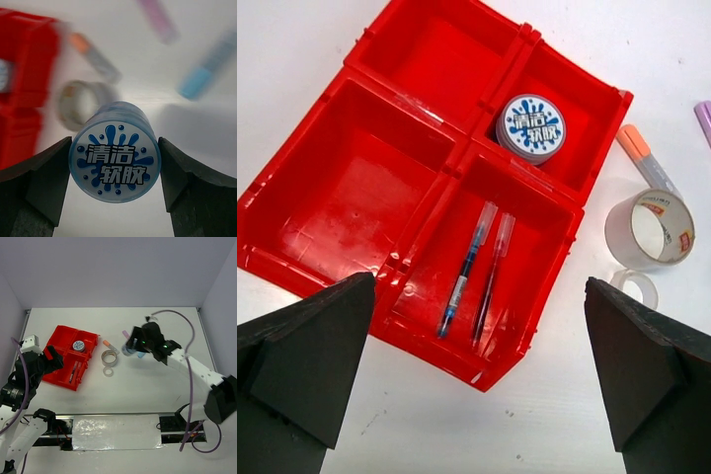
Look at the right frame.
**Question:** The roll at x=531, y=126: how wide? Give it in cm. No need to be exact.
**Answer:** About 6cm across.

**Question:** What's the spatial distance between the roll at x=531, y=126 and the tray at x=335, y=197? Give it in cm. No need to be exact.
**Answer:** Estimated: 19cm.

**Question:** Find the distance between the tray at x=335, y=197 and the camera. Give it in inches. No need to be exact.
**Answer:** About 14in from the camera.

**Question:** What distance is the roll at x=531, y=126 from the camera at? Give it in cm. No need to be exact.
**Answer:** Close to 35cm.

